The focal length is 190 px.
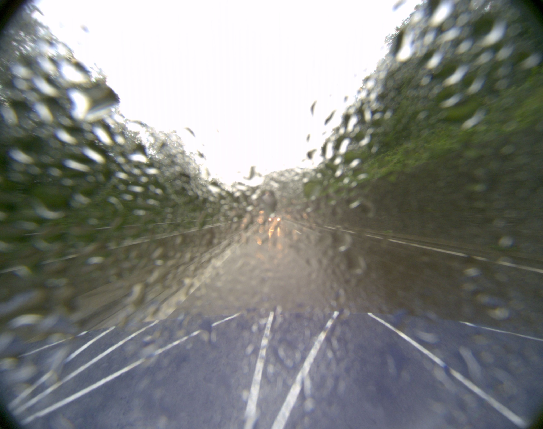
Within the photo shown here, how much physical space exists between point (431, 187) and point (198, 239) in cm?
1238

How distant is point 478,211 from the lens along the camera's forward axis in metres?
7.54

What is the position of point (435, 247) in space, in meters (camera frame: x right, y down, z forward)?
(6.89, 1.30, 8.04)

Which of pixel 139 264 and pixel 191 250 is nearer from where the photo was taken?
pixel 139 264

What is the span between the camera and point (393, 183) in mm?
13853

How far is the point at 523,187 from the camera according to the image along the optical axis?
6.40 metres

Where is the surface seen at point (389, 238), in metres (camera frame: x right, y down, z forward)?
(6.87, 1.26, 11.18)

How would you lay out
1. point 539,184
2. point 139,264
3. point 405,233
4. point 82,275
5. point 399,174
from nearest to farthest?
point 82,275, point 139,264, point 539,184, point 405,233, point 399,174

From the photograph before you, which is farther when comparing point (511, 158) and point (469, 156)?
point (469, 156)

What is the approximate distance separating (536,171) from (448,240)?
342 centimetres

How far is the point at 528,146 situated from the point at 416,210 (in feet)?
15.4

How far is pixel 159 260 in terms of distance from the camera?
18.6 feet

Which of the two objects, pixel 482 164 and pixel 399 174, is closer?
pixel 482 164

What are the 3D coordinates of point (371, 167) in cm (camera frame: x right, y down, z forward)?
(1856, -922, 3571)

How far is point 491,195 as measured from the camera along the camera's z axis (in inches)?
286

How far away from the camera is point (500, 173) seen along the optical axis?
23.8ft

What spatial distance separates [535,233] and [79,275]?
11501mm

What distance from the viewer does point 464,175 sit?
8.66 metres

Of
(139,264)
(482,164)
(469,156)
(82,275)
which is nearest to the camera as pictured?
(82,275)

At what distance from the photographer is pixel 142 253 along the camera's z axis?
4913mm

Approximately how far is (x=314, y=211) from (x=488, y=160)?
2827cm

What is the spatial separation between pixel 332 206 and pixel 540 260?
21.4 metres

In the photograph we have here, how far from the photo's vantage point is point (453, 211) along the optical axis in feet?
28.2
